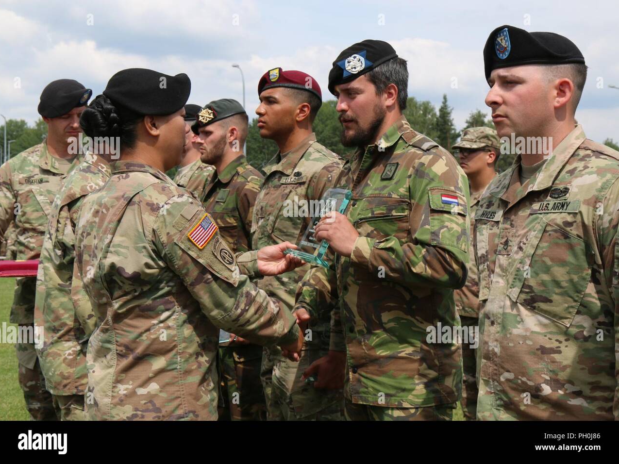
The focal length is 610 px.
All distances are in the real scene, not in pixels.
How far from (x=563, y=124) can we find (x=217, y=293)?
179 cm

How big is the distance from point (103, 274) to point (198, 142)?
5110 millimetres

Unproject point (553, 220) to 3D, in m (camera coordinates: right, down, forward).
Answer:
(1.06, -0.05, 2.64)

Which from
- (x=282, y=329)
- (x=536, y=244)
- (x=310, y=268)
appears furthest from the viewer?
(x=310, y=268)

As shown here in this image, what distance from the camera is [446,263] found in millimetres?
3080

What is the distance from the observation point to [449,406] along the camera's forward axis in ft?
10.9

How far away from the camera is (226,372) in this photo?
217 inches

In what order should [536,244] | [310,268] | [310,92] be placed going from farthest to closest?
[310,92], [310,268], [536,244]

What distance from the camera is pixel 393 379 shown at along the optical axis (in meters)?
3.22

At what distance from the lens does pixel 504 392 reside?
2.76m

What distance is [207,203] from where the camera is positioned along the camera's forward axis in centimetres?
618

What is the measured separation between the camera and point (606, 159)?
2.61 meters

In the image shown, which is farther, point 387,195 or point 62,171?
point 62,171

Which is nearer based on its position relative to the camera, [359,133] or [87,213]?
[87,213]

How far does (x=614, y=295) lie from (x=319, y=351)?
2.49m

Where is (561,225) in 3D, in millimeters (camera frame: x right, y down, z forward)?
(1081, -26, 2606)

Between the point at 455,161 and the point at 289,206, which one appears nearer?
the point at 455,161

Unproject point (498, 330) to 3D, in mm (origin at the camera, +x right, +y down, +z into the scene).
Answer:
(870, 455, 2799)

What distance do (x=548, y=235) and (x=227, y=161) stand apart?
4.21 m

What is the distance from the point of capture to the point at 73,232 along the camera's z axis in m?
4.15

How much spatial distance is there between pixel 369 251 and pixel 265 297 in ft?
1.95

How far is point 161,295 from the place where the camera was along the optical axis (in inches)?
112

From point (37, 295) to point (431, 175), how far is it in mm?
2988
